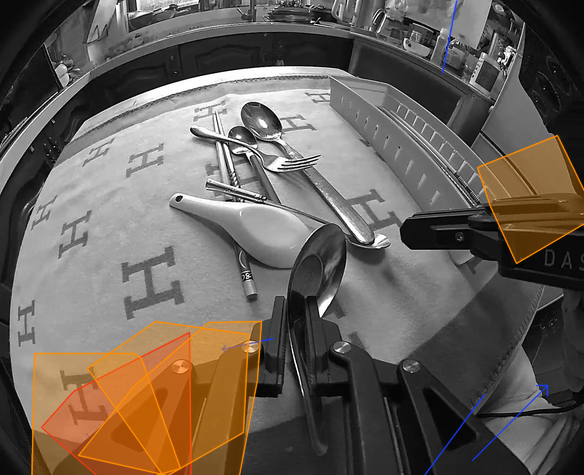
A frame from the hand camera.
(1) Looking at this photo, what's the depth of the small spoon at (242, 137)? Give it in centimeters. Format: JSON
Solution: {"result_cm": 20.1}
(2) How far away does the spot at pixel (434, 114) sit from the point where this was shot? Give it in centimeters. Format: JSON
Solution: {"result_cm": 53.6}
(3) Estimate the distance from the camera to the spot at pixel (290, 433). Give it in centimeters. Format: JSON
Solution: {"result_cm": 9.0}
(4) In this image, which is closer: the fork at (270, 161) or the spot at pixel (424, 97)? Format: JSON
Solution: {"result": "fork at (270, 161)"}
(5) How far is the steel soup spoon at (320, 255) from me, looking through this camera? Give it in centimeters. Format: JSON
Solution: {"result_cm": 11.8}
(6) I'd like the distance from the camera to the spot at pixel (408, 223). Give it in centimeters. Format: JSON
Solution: {"result_cm": 11.7}
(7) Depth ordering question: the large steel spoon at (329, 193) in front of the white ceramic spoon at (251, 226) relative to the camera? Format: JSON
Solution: {"result": false}
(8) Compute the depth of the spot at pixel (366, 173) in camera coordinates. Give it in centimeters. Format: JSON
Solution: {"result_cm": 20.0}
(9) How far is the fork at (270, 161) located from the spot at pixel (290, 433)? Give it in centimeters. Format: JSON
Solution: {"result_cm": 20.5}
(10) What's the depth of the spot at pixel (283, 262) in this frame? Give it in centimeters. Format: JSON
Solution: {"result_cm": 13.8}
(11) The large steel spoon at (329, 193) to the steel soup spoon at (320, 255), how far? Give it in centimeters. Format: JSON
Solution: {"result_cm": 7.8}
